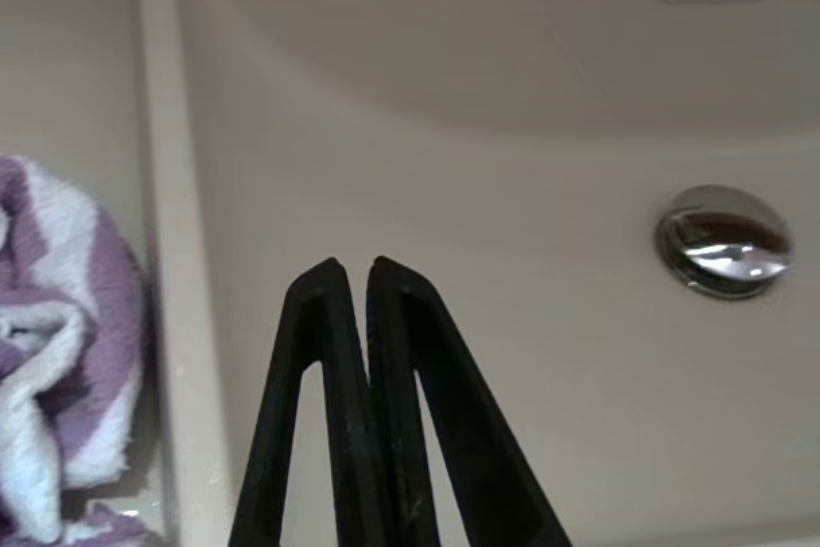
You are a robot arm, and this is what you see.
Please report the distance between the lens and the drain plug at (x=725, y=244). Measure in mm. Roughly 442 mm.
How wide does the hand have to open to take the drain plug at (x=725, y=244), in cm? 6.6 cm or so.
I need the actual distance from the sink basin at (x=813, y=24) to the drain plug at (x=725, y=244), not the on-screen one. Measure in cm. Just about 14.3 cm.
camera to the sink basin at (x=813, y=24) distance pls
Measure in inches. It's roughly 18.6 in from the lens.
